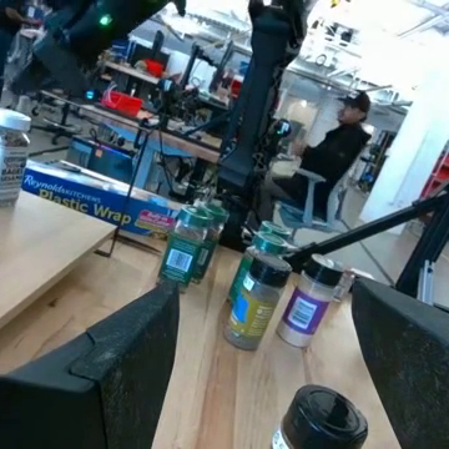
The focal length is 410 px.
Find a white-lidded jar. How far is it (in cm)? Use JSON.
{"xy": [4, 142], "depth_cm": 43.2}
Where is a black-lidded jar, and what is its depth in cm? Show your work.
Position in the image: (323, 424)
Edges: (283, 417), (363, 417)
Size in the image = 363 − 283 = 80 px
Actual size ≈ 4.6 cm
Depth = focal length × actual size ÷ size in the image = 410 × 4.6 ÷ 80 = 23.6 cm
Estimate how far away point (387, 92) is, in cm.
448.9
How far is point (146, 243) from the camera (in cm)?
64.5
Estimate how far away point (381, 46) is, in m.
4.420
